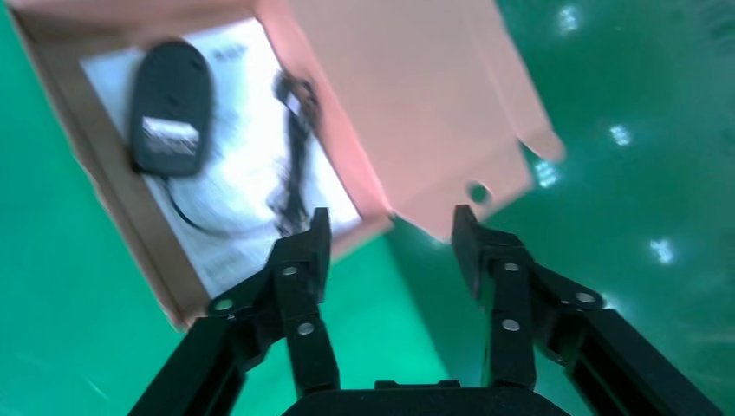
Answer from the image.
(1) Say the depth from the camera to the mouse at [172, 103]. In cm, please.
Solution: 30.3cm.
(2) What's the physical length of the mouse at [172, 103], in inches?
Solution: 4.6in.
